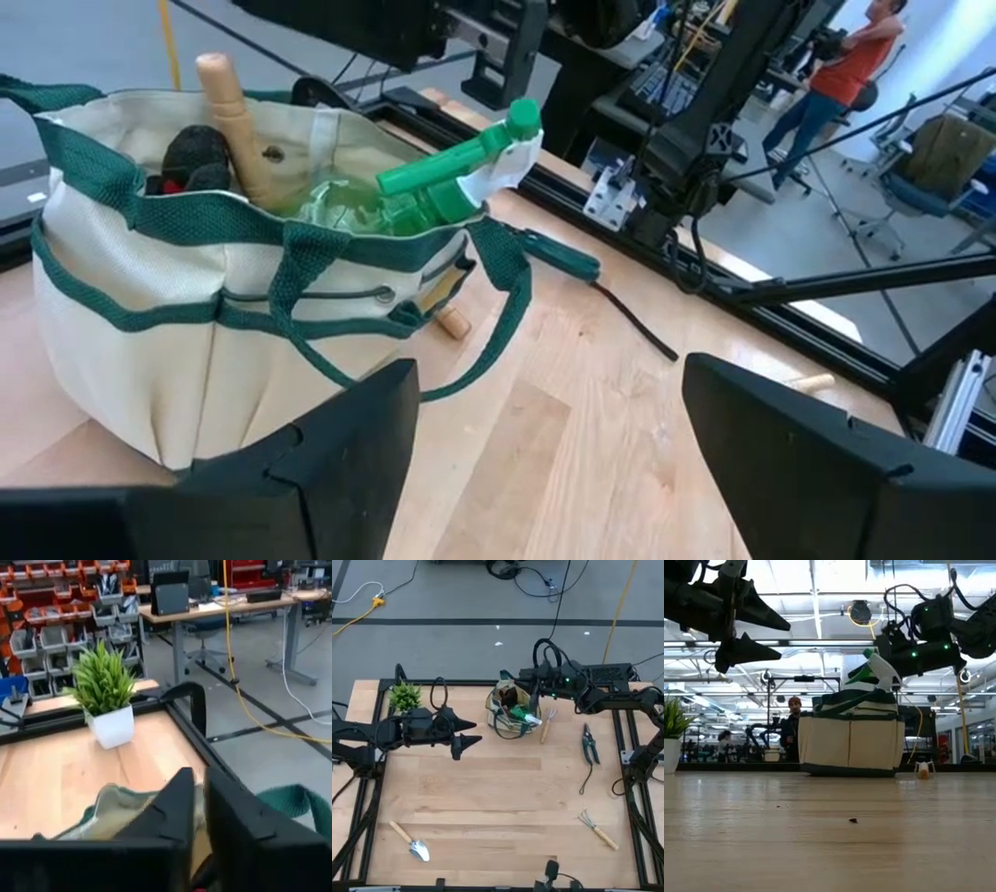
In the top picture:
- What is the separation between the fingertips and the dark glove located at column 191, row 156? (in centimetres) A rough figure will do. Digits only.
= 21
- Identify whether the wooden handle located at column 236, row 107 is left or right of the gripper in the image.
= left
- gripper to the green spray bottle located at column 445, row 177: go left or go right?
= left
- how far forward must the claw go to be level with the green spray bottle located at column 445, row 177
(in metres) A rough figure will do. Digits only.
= 0.14
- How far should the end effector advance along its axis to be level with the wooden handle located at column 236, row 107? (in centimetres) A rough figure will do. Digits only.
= 16
